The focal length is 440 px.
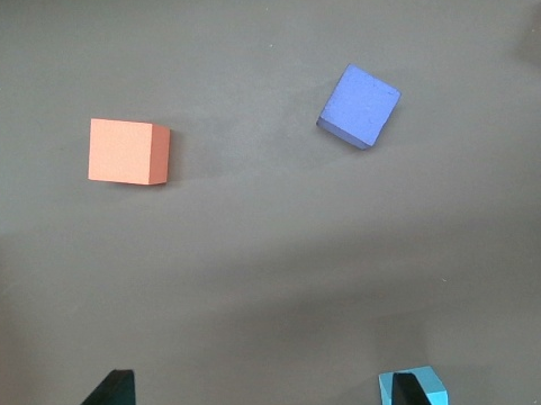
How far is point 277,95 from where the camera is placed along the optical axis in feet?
1.58

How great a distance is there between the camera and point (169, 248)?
497 millimetres

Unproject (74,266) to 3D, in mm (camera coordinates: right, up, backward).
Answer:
(-222, -73, -503)

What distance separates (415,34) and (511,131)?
5.91 inches

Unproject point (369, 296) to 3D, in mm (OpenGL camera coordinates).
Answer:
(113, -107, -490)

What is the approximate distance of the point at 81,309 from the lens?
506 millimetres

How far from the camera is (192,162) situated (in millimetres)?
490

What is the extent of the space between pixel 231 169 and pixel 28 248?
0.25 meters

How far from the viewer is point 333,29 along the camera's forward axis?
1.554 ft

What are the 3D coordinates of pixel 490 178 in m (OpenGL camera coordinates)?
(0.246, 0.027, -0.475)

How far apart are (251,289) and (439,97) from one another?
29.9 cm

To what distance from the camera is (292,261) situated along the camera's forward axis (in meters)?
0.49

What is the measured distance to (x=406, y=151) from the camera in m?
0.48

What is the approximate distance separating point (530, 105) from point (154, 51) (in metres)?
0.42

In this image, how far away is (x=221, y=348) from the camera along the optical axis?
19.75 inches

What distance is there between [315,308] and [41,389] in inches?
13.24

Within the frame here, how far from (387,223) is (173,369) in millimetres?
299

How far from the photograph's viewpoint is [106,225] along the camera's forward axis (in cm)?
49.9
